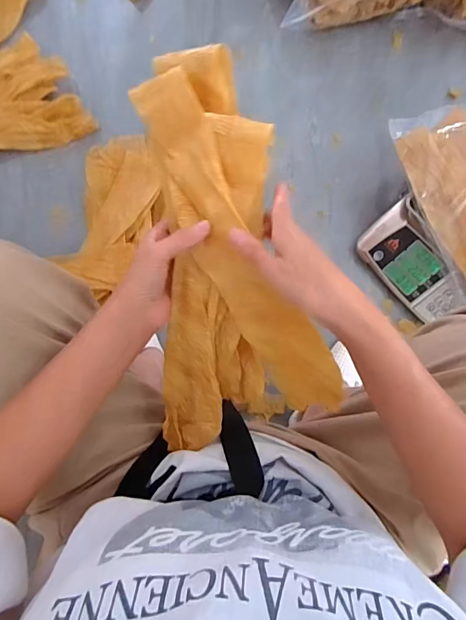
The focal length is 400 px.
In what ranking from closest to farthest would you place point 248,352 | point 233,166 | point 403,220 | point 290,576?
point 290,576 → point 233,166 → point 248,352 → point 403,220

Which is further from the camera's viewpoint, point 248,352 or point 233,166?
point 248,352

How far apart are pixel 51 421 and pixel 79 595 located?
0.445 feet

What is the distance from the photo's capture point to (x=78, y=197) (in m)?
0.789

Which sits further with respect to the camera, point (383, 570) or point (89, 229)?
point (89, 229)

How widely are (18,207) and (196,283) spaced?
0.578 meters

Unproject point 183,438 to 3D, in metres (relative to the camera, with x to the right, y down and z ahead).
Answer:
(-0.052, 0.137, 0.426)

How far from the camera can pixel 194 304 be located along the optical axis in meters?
0.385

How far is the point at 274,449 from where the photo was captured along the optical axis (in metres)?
0.411

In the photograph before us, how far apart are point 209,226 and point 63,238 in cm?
52.0

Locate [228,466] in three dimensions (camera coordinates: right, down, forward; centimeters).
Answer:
(-0.4, 15.4, 39.6)

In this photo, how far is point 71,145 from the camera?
0.784m

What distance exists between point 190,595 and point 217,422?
7.40 inches

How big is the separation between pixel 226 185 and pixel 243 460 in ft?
0.876

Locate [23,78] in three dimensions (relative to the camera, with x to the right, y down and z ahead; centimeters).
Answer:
(-39.2, -43.4, 75.0)

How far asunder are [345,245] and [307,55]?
1.349 feet

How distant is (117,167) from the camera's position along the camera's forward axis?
763mm

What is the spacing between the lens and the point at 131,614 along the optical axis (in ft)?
0.703

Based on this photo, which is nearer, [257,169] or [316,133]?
[257,169]

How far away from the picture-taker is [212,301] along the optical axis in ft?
1.257

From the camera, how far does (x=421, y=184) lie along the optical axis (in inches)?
27.40

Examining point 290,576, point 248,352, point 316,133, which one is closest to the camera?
point 290,576

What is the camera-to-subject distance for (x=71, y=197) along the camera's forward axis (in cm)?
78.5
